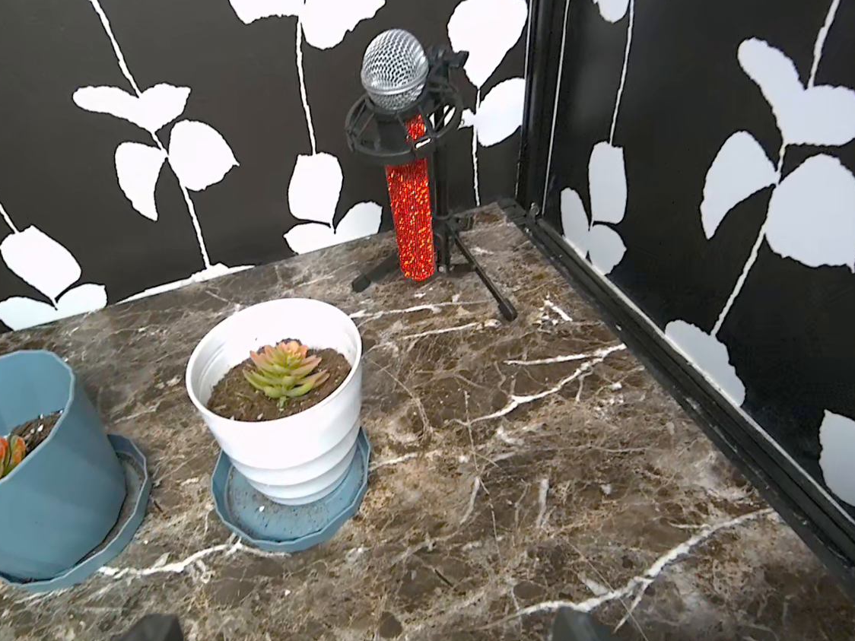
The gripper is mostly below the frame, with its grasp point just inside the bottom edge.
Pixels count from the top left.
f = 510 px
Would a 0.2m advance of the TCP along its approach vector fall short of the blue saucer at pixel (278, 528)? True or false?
True
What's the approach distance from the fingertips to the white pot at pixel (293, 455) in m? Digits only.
0.222
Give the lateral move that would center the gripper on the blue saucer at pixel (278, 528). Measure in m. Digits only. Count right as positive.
-0.068
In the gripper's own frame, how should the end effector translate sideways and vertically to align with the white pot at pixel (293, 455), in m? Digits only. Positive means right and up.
-0.048, -0.138
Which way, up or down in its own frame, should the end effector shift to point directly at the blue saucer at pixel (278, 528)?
down
